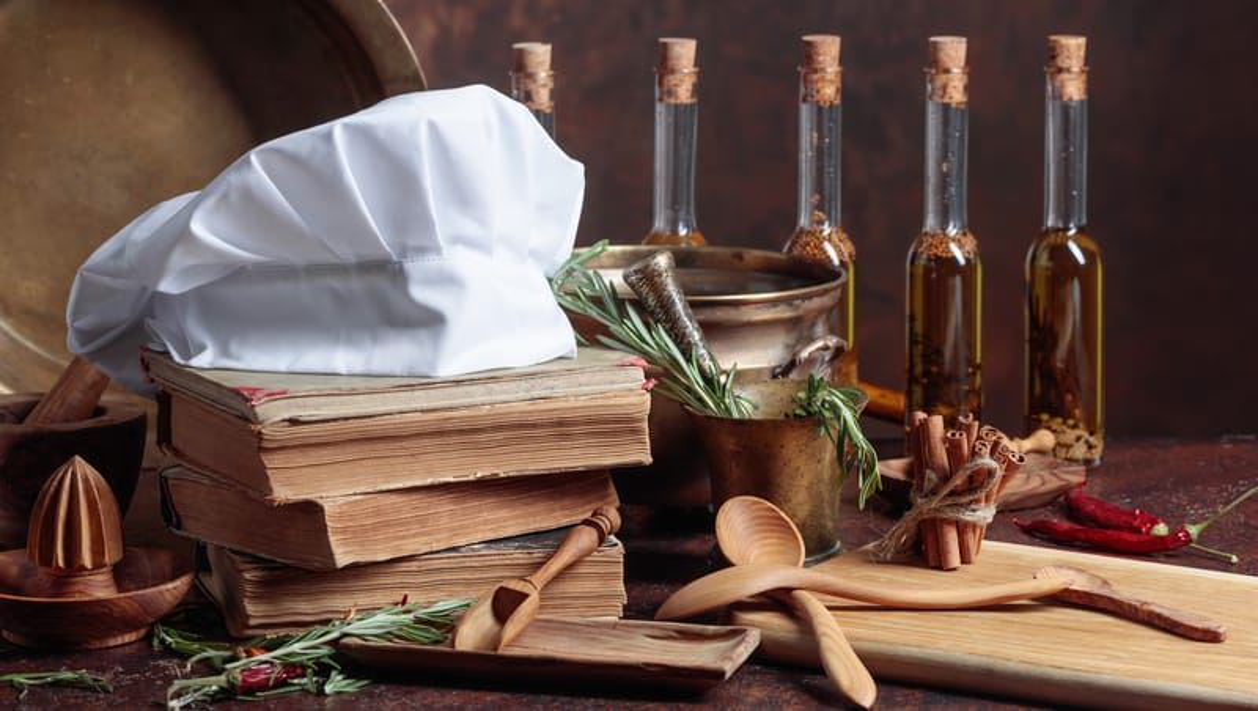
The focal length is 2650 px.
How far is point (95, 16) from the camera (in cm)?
174.2
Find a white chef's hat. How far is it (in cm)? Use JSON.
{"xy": [349, 252], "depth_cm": 136.0}
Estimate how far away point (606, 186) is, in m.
2.138
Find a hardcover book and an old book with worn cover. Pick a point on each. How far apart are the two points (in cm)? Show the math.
Hardcover book: pixel (408, 442), depth ≈ 131.3 cm
Old book with worn cover: pixel (389, 390), depth ≈ 130.8 cm
Difference across the image ≈ 2.7 cm
Depth difference = 131.3 − 130.8 = 0.5 cm
Total distance = √(difference across the image² + depth difference²) = √(2.7² + 0.5²) = 2.7 cm
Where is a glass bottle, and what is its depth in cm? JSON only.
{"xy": [1065, 274], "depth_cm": 166.6}
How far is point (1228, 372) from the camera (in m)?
2.170
